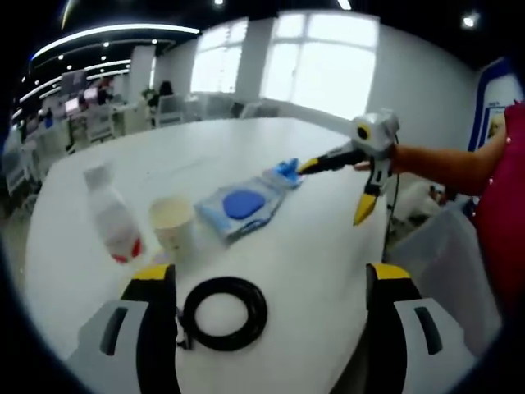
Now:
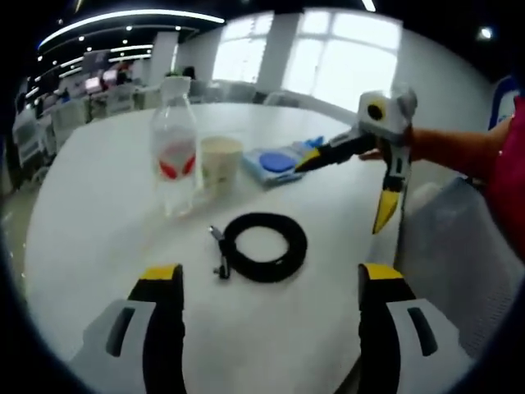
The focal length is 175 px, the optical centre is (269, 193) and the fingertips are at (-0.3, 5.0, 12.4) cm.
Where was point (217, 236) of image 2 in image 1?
[177, 312]
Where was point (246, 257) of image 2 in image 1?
[204, 333]
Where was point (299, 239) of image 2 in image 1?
[258, 304]
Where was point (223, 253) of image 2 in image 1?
[184, 327]
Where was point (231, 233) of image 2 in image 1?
[190, 307]
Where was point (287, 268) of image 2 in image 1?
[245, 339]
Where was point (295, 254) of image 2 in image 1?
[252, 326]
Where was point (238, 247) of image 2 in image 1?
[197, 321]
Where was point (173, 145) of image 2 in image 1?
[114, 237]
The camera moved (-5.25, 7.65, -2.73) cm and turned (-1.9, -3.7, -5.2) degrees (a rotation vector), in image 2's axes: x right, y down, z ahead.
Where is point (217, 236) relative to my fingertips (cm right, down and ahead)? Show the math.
Match in image 1: (177, 312)
Lens distortion: too large to triangulate
Depth ≈ 18.6 cm
Right of the camera ≈ -5.9 cm
Down from the camera ≈ 4.9 cm
From the fingertips = (right, down, depth) - fingertips = (-5.9, 4.9, 18.6) - (-0.3, 5.0, 12.4) = (-5.6, -0.1, 6.2) cm
Is that point where the fingertips would close? no
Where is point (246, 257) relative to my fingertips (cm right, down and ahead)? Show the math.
Match in image 1: (204, 333)
Lens distortion: too large to triangulate
Depth ≈ 17.9 cm
Right of the camera ≈ -2.5 cm
Down from the camera ≈ 6.9 cm
From the fingertips = (right, down, depth) - fingertips = (-2.5, 6.9, 17.9) - (-0.3, 5.0, 12.4) = (-2.2, 1.9, 5.5) cm
Is that point where the fingertips would close? no
